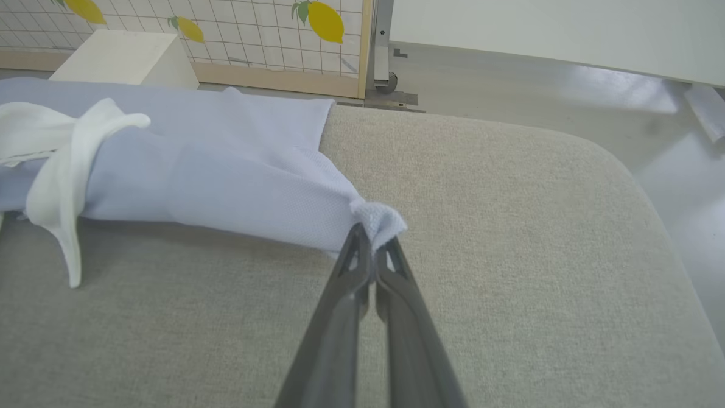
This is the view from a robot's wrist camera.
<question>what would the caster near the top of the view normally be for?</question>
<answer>It lets whatever it's fitted to roll across the floor.</answer>
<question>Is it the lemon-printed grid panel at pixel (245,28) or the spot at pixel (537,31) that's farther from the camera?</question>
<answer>spot at pixel (537,31)</answer>
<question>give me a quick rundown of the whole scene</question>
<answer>A gripper is pinching the corner of a pale bluish cloth on a beige-grey textured surface. A floppy white item lies over the cloth on the left, with a white block-shaped object behind it. In the background there's a grid-patterned panel with yellow lemons, a white surface and a shiny grey floor.</answer>
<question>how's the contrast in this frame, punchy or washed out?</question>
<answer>A bit hazy and washed out.</answer>
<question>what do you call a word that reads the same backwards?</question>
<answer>A palindrome.</answer>
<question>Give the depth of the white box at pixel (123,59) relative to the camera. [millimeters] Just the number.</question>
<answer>674</answer>
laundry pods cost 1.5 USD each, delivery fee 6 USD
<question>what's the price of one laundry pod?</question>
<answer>One laundry pod costs 1.5 USD.</answer>
